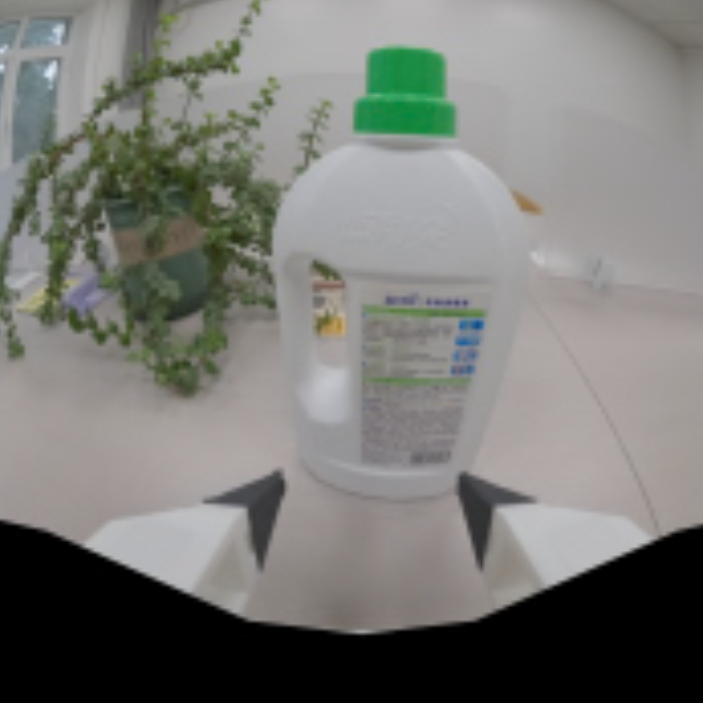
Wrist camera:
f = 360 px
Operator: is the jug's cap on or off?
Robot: The cap is on, so the jug looks closed.
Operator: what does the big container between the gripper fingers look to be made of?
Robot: Opaque white plastic
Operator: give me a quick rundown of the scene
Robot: A large white jug with a green cap and a printed label stands on a pale table, with two dark-tipped gripper fingers in front of it. A trailing green plant in a dark green pot is behind it on the left. The background has light walls and a window at the far left.
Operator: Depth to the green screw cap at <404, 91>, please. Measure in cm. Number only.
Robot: 10.8
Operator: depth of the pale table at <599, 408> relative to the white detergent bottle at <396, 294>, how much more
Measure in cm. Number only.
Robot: 14.6
